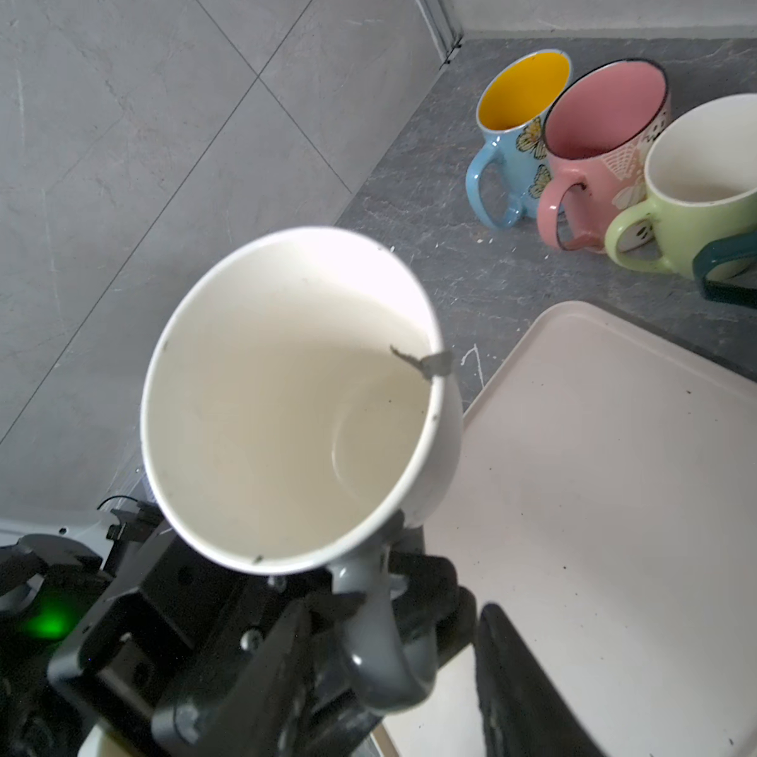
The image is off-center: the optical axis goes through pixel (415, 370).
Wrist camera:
- where is the pink mug relative to the camera? answer as x, y, z in cm, using x forward, y right, z up.
= (35.2, 17.8, 20.1)
- Can you work out the 3D position of the handle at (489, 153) relative to the camera? Please use x forward, y right, z up and give the numbers in cm.
= (38.6, 8.8, 19.2)
